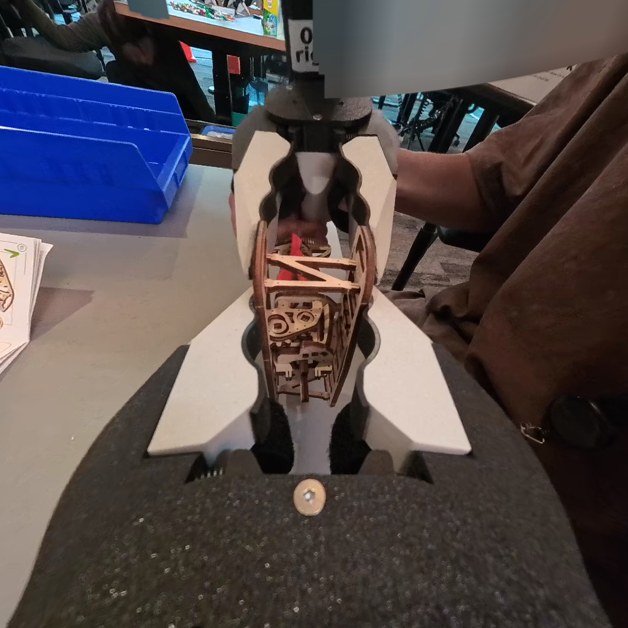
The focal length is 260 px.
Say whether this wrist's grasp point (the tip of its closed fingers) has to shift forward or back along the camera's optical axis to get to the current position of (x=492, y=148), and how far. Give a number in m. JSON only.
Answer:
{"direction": "forward", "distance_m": 0.144}

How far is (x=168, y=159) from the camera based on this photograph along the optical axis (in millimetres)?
378

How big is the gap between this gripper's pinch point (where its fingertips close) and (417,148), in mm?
3458

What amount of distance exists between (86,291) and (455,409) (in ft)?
1.116

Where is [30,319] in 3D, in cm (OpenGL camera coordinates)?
(-24.2, -0.5, -22.5)

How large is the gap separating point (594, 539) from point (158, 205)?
1.633ft

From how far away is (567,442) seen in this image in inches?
6.87

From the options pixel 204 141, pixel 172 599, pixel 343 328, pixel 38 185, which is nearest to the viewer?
pixel 172 599

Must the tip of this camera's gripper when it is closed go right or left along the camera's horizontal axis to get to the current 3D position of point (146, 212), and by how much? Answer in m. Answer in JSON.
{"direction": "left", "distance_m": 0.217}

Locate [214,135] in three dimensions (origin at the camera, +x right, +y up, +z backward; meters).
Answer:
(-0.477, 0.857, -1.265)

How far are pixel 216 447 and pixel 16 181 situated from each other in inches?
16.72

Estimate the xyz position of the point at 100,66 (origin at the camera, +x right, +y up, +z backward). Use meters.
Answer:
(-1.251, 1.450, -1.541)

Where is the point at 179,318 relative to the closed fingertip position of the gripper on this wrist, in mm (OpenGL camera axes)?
(-137, -19, -116)

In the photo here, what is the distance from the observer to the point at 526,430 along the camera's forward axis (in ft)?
0.629

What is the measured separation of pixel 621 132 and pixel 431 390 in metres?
0.274

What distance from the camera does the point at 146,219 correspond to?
351 millimetres

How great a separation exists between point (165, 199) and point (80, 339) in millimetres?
190

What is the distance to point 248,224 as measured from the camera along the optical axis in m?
0.130

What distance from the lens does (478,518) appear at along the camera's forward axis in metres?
0.047

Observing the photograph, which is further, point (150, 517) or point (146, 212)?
point (146, 212)

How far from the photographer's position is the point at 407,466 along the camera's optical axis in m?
0.066

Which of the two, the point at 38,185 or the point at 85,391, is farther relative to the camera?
the point at 38,185

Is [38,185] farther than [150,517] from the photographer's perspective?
Yes

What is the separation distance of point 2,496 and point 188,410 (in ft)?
0.672

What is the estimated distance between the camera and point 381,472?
0.057 m

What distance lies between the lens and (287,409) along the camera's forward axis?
0.226m

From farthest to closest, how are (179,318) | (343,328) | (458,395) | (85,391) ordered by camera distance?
(179,318) → (85,391) → (343,328) → (458,395)
